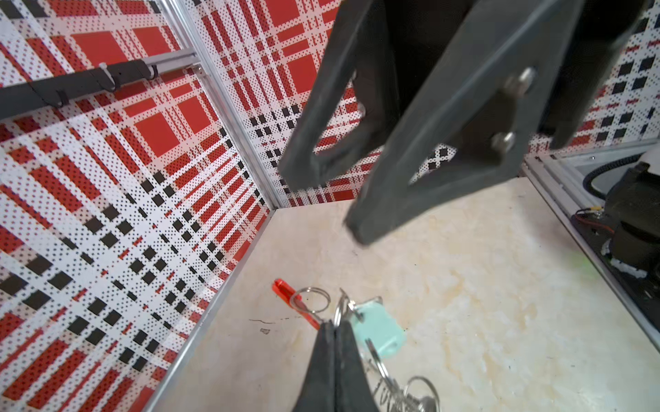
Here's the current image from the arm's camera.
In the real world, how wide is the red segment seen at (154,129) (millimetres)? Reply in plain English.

That'd be about 57 mm.

